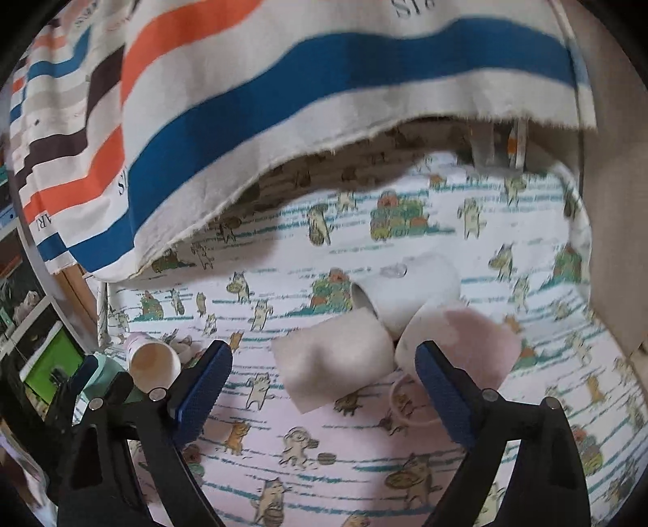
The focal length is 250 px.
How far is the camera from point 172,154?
186 mm

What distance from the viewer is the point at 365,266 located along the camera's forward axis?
32.9cm

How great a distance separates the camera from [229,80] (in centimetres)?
18.9

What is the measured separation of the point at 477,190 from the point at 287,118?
236mm

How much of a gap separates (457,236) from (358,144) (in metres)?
0.229

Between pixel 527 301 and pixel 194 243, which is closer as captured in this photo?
pixel 527 301

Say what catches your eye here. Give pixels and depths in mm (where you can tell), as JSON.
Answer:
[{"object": "cardboard panel", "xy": [616, 203]}, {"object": "white cup", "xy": [154, 361], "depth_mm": 310}, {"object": "beige cup", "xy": [332, 365], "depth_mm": 199}, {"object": "white mug", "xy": [409, 292], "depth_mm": 238}, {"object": "pink mug", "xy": [466, 349], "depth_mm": 153}]

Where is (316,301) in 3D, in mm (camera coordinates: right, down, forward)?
(-10, 41, 359)

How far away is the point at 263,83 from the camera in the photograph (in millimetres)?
195

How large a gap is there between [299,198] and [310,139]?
0.364 ft

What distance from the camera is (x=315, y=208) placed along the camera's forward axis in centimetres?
30.0

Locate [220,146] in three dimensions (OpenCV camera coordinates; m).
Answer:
(-0.102, -0.126, 0.209)

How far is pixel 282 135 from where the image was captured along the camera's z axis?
0.233 meters

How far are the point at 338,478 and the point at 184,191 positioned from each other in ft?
0.974

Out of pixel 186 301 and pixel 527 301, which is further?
pixel 186 301

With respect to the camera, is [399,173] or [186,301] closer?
[399,173]

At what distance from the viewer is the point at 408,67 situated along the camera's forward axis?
203 millimetres

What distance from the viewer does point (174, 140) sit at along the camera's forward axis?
0.591 feet
